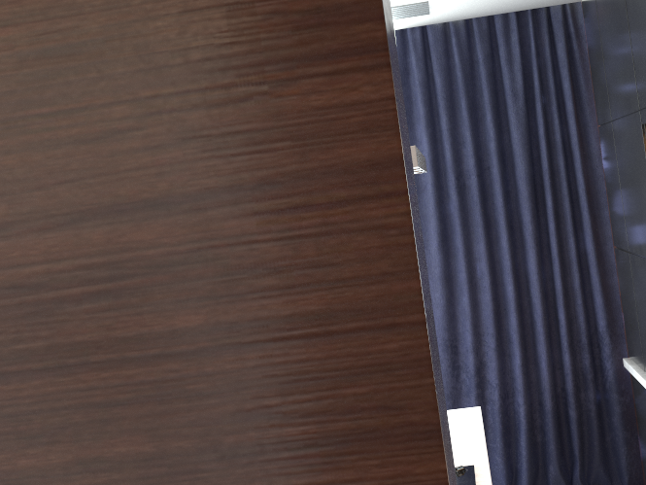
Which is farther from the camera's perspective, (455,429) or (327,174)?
(455,429)

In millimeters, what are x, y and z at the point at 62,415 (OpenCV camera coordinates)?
(-139, 93, 475)

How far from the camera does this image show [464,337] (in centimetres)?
439

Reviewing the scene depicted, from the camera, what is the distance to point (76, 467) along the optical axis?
0.48 meters

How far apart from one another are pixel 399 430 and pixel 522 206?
13.0ft

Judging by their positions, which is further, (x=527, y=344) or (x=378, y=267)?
(x=527, y=344)

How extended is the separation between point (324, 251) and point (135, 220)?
102mm

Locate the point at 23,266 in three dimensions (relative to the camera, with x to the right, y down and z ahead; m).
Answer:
(-0.16, 0.01, 0.47)

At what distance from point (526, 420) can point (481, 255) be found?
2.84ft

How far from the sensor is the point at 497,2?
12.9 ft

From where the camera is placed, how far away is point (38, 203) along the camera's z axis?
0.47 m

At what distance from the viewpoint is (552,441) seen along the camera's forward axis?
4308 mm

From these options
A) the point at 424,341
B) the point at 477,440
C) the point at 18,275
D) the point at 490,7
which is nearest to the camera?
the point at 424,341

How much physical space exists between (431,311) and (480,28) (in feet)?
13.0

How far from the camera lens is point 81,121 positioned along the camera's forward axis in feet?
1.52

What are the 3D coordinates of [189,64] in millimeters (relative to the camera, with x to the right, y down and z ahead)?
(-69, -93, 452)

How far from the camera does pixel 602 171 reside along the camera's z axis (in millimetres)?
4234

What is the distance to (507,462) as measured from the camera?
14.4 ft

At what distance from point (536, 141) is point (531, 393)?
130 cm

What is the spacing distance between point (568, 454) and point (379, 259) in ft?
14.1

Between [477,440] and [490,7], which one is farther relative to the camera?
[490,7]

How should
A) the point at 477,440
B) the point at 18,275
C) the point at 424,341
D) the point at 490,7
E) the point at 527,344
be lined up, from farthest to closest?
the point at 527,344 > the point at 490,7 > the point at 477,440 > the point at 18,275 > the point at 424,341

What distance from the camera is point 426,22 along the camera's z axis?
13.8 ft
